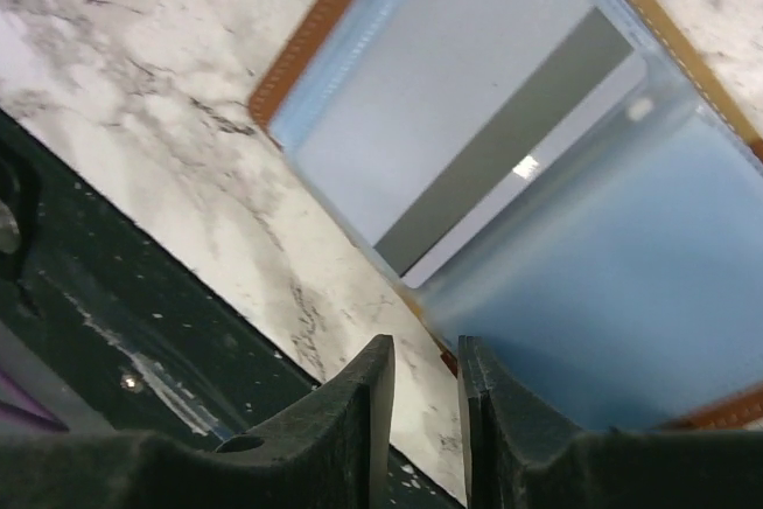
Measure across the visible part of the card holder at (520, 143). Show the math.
True size ≈ 10.1 cm
Edge pixels: (427, 325), (724, 93)
Apparent size = sqrt((724 - 427)^2 + (325 - 93)^2) = 377 px
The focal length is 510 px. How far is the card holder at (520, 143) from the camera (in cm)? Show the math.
Distance from the camera = focal length * true size / apparent size = 510 * 10.1 / 377 = 13.7 cm
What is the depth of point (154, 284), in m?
0.22
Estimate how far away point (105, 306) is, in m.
0.24
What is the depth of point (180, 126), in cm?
18.6
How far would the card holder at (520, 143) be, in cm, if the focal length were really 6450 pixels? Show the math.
Distance from the camera = focal length * true size / apparent size = 6450 * 10.1 / 377 = 172.8 cm
